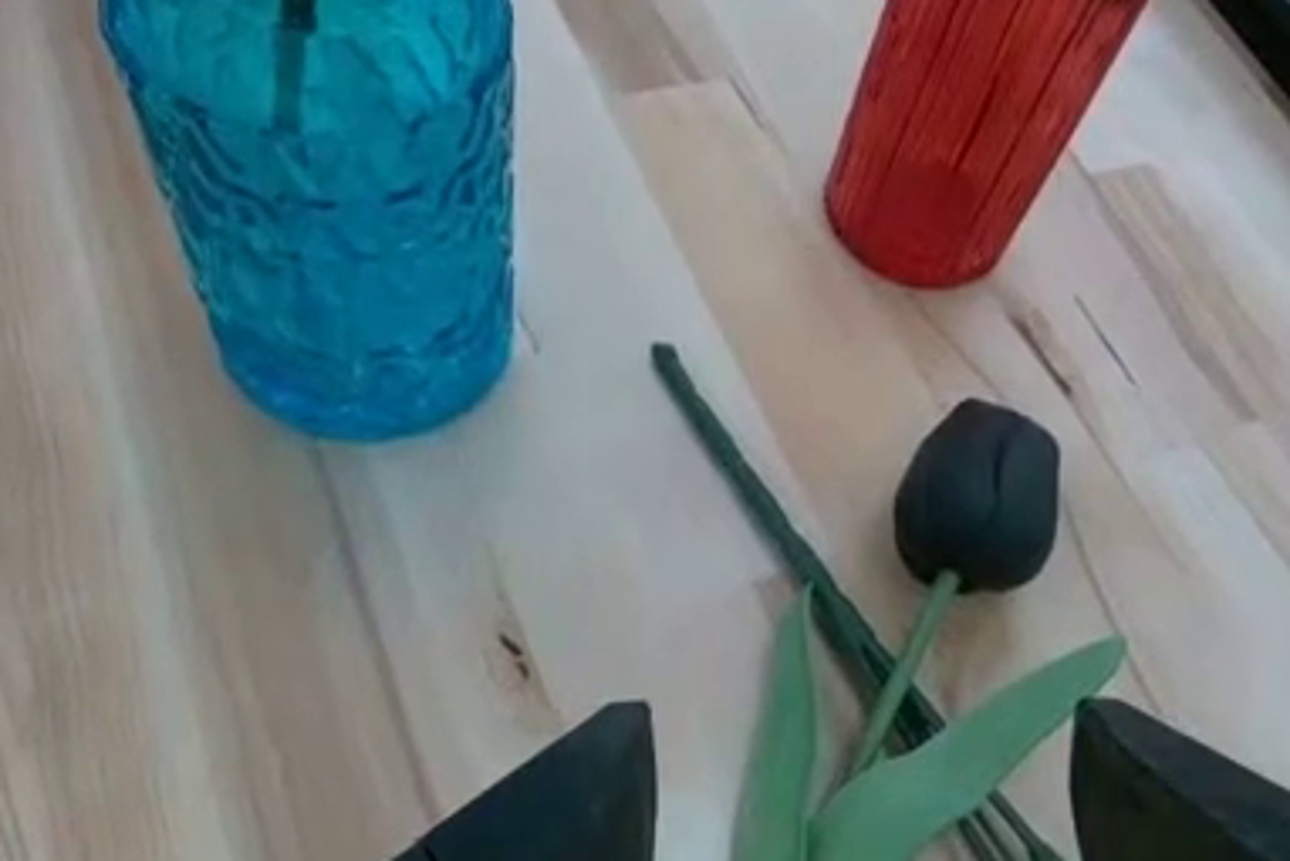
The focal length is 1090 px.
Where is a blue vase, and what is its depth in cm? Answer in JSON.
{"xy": [312, 173], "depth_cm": 16.9}
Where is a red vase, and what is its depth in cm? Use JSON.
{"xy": [970, 89], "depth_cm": 24.0}
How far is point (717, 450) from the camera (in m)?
0.250
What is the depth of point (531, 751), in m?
0.211
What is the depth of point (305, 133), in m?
0.164
